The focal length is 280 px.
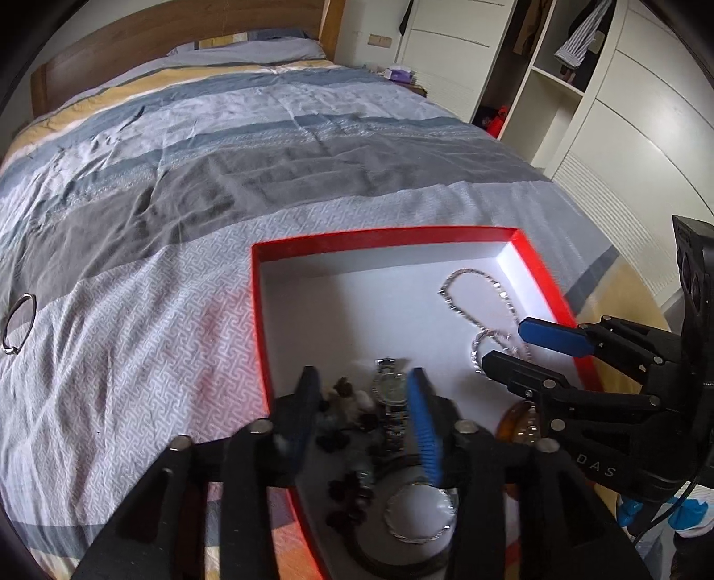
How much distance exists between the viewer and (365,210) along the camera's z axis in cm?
22.8

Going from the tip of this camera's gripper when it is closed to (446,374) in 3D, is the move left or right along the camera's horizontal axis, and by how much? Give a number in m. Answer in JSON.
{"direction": "right", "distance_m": 0.052}

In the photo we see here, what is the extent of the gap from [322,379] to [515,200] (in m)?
0.347

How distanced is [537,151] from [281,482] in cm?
200.1

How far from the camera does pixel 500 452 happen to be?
0.216 ft

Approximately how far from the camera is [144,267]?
161mm

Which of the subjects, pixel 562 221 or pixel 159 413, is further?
pixel 562 221

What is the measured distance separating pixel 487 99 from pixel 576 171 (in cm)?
66.2

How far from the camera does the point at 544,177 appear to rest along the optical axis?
1.445ft

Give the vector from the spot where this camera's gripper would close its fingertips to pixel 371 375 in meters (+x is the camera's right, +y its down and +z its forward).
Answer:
(0.005, 0.006, 0.022)

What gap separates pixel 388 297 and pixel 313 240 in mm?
62

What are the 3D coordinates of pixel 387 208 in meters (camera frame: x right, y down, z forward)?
(0.022, -0.086, 0.235)

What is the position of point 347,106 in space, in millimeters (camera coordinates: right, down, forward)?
(-31, -404, 455)

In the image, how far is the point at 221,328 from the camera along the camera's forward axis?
15.1cm

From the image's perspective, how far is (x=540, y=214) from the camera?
0.315 meters

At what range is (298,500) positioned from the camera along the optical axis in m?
0.086

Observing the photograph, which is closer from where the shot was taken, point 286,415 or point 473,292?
point 286,415

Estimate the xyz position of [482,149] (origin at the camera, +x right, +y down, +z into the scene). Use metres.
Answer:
(0.227, -0.295, 0.429)

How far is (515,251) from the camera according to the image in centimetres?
20.9

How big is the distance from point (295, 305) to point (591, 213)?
4.056 ft

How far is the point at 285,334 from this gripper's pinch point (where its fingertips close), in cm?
5.3

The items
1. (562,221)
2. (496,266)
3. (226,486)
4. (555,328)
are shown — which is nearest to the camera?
(226,486)

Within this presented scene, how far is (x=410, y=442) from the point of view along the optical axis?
0.444ft

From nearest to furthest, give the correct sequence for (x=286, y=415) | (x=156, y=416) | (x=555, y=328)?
(x=286, y=415)
(x=156, y=416)
(x=555, y=328)

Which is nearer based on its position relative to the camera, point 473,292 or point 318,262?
point 318,262

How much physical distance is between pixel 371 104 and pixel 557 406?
0.634 metres

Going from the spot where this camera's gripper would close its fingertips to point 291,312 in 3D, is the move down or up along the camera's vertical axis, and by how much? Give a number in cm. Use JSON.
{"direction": "up", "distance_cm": 2.9}
